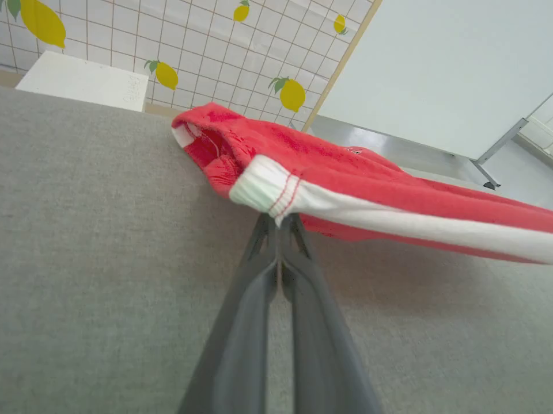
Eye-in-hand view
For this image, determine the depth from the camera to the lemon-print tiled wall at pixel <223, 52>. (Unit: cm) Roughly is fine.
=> It's roughly 66 centimeters from the lens.
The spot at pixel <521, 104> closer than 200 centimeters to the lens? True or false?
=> true
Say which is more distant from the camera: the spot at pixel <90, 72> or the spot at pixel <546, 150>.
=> That's the spot at pixel <546, 150>.
